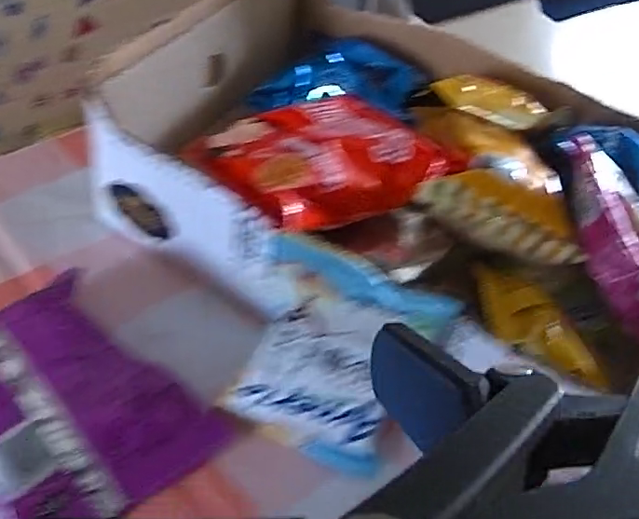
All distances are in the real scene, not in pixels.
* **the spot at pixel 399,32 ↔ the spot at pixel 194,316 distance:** 21.5 centimetres
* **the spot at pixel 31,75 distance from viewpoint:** 36.0 centimetres
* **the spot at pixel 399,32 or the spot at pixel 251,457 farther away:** the spot at pixel 399,32
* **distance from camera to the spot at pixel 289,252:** 25.4 centimetres
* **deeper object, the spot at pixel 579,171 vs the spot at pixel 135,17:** the spot at pixel 135,17
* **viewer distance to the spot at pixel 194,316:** 30.7 centimetres
